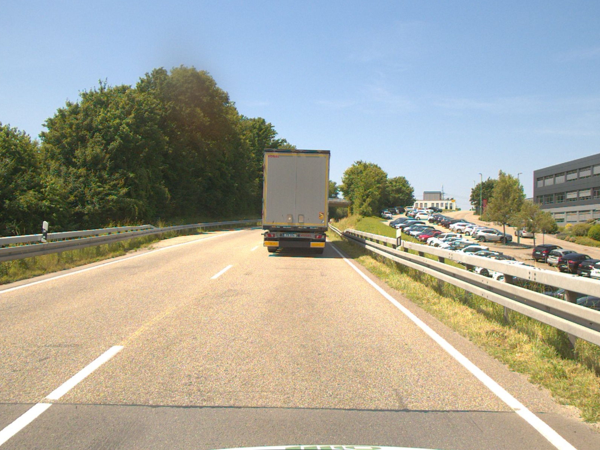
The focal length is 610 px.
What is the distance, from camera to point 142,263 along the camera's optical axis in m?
20.6

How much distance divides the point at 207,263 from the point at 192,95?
47.4 meters

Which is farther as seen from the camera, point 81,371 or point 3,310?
point 3,310

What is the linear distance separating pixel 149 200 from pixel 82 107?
9348mm

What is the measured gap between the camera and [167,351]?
23.4ft

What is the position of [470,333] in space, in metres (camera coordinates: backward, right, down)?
(-8.31, 2.33, 1.42)

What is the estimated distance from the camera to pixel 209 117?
66112mm

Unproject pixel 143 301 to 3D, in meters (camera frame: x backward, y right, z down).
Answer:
(-11.28, -2.91, 1.36)

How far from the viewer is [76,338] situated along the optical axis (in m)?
7.85

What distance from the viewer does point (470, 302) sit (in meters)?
10.8

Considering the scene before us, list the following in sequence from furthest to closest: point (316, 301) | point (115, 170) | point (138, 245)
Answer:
1. point (115, 170)
2. point (138, 245)
3. point (316, 301)

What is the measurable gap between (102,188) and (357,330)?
120 ft

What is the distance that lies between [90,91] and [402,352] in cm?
4547

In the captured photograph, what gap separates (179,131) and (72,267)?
46.6 meters

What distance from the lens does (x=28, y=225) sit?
118ft

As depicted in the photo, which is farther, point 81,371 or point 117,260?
point 117,260

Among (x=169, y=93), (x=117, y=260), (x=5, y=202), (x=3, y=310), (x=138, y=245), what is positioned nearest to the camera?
(x=3, y=310)

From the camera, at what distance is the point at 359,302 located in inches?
459

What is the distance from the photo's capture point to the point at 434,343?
7.86 meters

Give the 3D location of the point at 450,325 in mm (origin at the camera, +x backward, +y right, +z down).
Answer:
(-9058, 2246, 1432)

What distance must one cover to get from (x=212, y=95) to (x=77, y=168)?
80.7ft

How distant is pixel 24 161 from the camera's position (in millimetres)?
37228

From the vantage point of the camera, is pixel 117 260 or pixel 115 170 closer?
pixel 117 260
